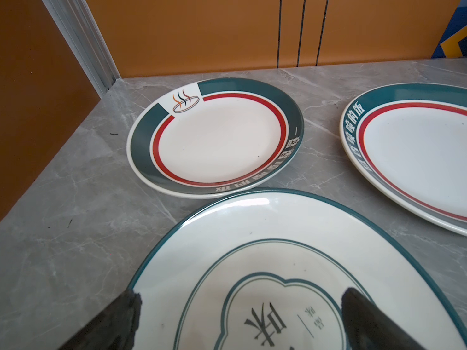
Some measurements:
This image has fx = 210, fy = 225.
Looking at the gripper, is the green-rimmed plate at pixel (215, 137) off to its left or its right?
left
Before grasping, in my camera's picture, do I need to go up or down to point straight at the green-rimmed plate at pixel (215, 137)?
up
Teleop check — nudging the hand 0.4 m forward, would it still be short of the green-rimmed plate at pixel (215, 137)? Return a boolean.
false
